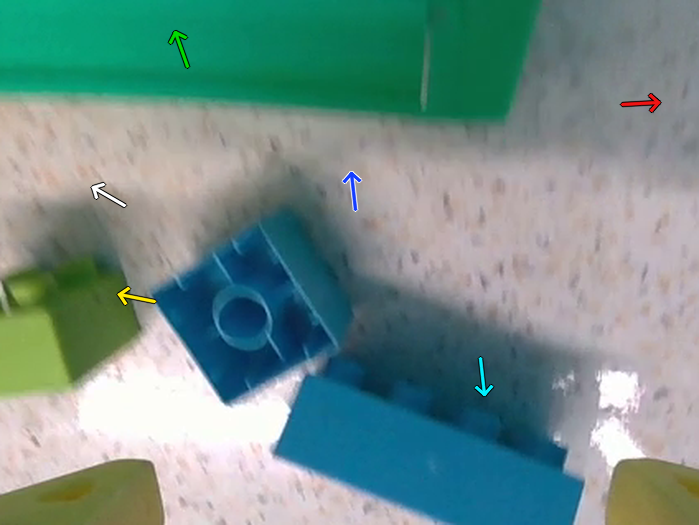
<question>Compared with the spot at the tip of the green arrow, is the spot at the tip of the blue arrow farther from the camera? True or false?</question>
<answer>True</answer>
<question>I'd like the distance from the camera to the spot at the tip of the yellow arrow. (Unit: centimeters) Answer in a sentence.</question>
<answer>The distance between the lens and the spot at the tip of the yellow arrow is 16.7 cm.</answer>
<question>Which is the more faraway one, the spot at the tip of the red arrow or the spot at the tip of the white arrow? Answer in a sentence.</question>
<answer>Between the spot at the tip of the red arrow and the spot at the tip of the white arrow, the more distant from the lens is the spot at the tip of the white arrow.</answer>
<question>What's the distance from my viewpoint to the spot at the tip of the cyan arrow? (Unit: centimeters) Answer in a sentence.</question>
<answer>The spot at the tip of the cyan arrow appears at a camera distance of 16.1 cm.</answer>
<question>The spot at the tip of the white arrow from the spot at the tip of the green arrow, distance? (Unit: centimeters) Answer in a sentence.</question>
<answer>A straight line from the spot at the tip of the white arrow to the spot at the tip of the green arrow would be 7.0 cm long.</answer>
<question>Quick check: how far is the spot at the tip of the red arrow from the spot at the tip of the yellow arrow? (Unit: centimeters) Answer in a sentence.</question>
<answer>The distance separating the spot at the tip of the red arrow and the spot at the tip of the yellow arrow is roughly 13.6 cm.</answer>
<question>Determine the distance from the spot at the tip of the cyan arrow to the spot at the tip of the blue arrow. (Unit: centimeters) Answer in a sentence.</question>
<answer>The actual distance between the spot at the tip of the cyan arrow and the spot at the tip of the blue arrow is close to 6.4 cm.</answer>
